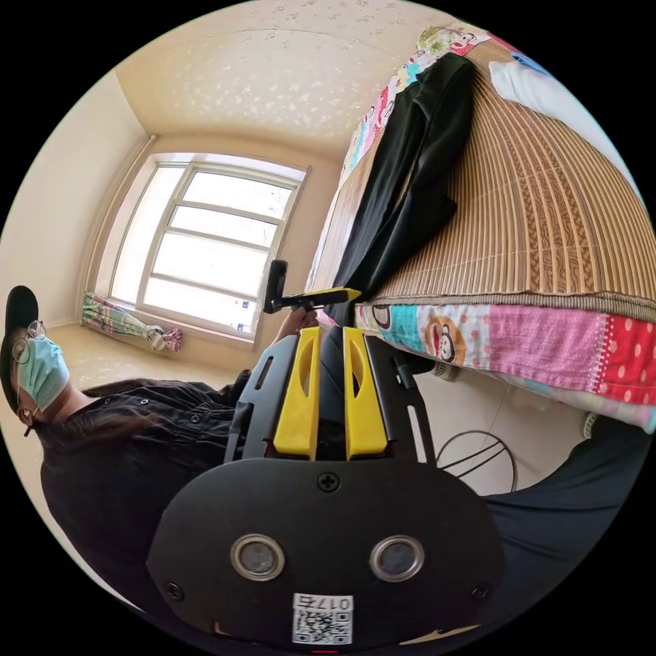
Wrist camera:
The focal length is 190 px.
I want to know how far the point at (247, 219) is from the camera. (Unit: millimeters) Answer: 1539 millimeters
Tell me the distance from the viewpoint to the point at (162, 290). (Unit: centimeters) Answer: 141.5 centimeters
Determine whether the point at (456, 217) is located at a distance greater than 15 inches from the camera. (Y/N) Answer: N
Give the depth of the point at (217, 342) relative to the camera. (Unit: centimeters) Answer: 150.9 centimeters
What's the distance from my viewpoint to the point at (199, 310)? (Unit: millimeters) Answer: 1539 millimeters
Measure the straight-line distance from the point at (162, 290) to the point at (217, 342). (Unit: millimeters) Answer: 827 millimeters
